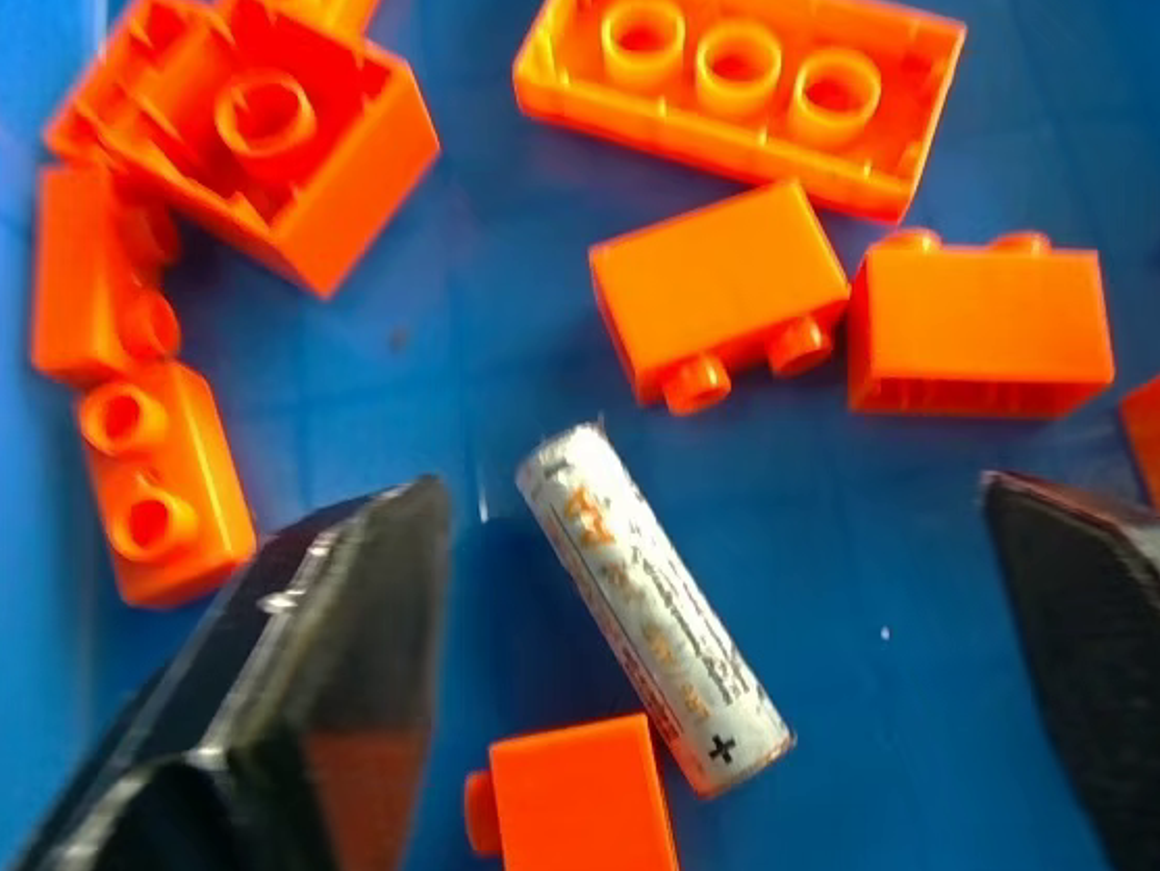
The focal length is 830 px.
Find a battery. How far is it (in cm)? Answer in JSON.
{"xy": [707, 703], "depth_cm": 9.7}
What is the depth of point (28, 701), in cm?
9.9
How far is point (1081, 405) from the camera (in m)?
0.117
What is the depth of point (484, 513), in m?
0.117
